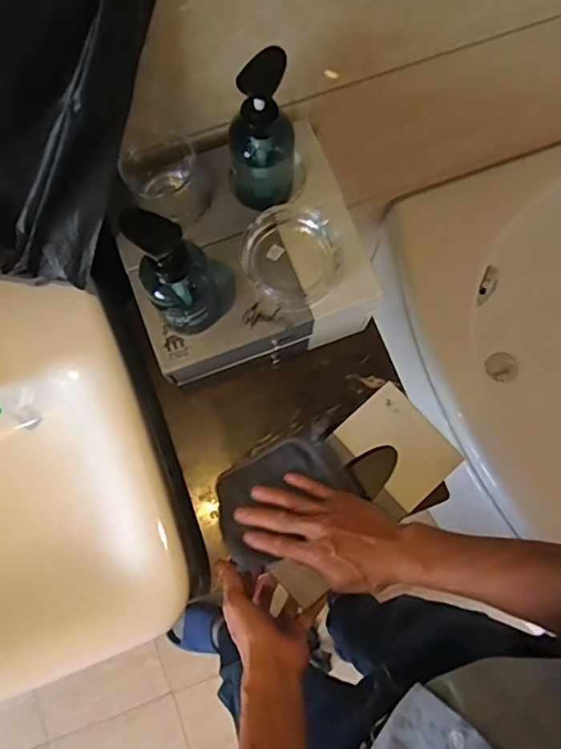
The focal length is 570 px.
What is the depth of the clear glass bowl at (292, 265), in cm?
60.5
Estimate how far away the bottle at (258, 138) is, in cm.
55.0
